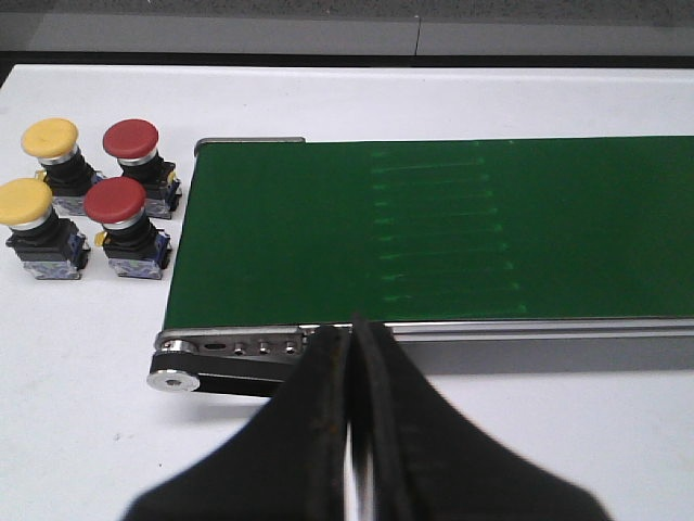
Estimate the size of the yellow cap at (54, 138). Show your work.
True size ≈ 3.7 cm
Edges: (22, 138), (76, 138)
Apparent size = 76 - 22 = 54 px
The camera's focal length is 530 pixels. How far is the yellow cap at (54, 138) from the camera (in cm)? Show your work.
Depth = focal length · true size / apparent size = 530 · 3.7 / 54 = 36.3 cm
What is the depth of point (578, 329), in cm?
30.6
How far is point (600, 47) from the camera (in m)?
0.548
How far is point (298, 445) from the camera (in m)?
0.069
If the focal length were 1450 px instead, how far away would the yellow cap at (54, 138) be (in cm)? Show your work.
Depth = focal length · true size / apparent size = 1450 · 3.7 / 54 = 99.4 cm
